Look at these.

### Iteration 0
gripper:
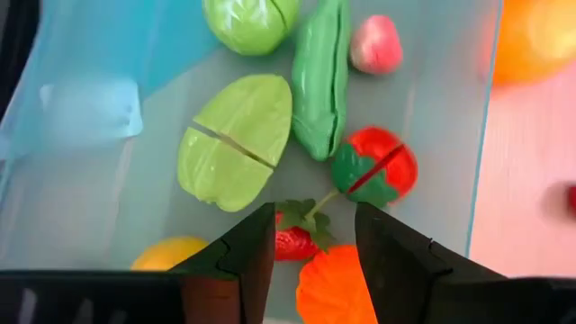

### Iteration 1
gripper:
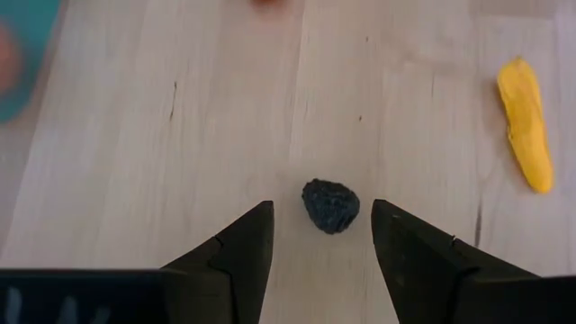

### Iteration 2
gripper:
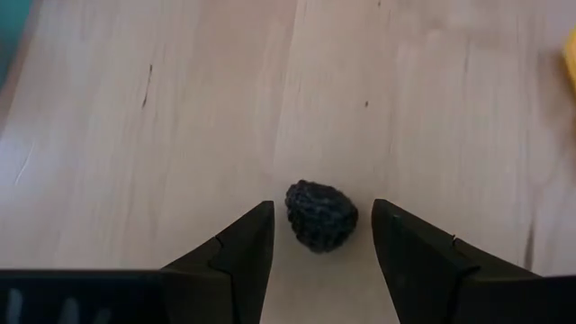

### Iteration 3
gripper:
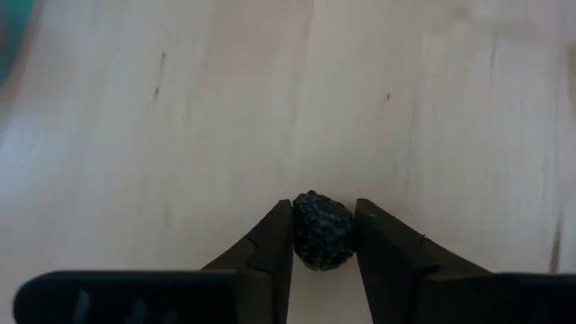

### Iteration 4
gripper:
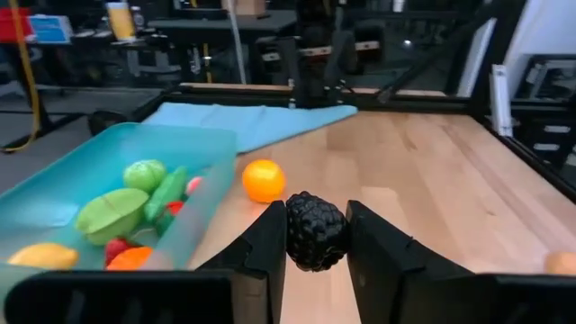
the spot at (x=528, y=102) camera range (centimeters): 67.6
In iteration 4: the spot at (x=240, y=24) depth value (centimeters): 95.4
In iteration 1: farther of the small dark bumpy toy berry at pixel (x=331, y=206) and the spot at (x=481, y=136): spot at (x=481, y=136)
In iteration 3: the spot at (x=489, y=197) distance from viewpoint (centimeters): 11.1
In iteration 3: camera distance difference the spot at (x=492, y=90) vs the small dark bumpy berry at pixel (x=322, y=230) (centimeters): 2.3
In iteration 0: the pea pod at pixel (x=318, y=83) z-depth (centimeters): 15.8
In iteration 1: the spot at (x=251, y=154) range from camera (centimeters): 15.6
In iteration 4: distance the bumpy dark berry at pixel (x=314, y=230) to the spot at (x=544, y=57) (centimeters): 382.2
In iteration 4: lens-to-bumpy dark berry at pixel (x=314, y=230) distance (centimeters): 9.4
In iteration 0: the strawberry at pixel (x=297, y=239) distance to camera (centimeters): 15.2
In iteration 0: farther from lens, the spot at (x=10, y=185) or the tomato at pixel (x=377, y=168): spot at (x=10, y=185)
